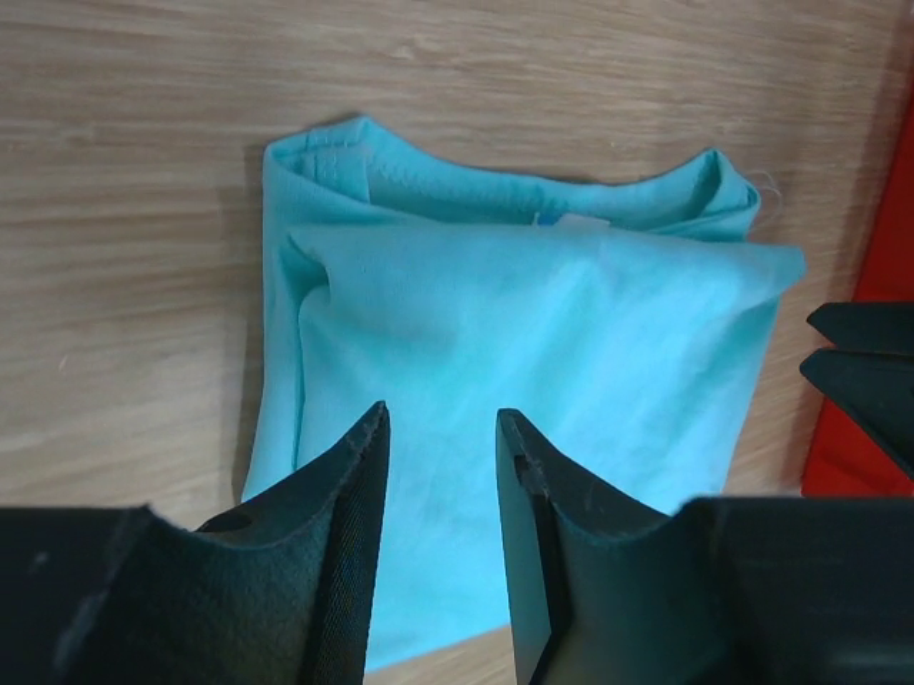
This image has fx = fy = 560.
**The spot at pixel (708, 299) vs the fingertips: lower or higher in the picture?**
Higher

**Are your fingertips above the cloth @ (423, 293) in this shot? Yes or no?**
No

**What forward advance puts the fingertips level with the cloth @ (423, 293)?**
0.032 metres

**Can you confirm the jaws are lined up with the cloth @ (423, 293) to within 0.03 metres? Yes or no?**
Yes

